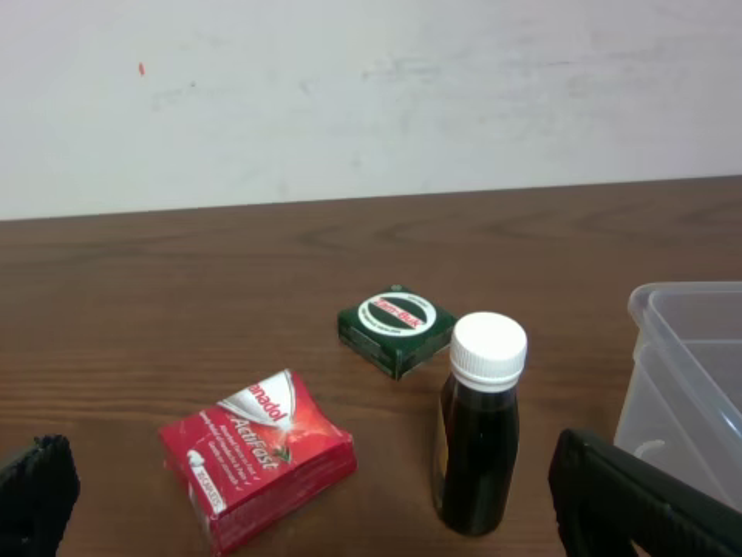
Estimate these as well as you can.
Tell me how much farther the gripper must advance to line up with the white ribbed cap at (487, 338). A rough figure will do. Spell it out. One hundred five millimetres
What lateral offset do the fingertips have to make up to be aligned with the small dark bottle at (476, 433)? A rough figure will do. Spell it out. Right seventy-seven millimetres
Is the container at (707, 407) rightward of where the gripper currently is? (yes/no) Yes
With respect to the gripper, is the green box at (394, 327) located on the left or on the right? Right
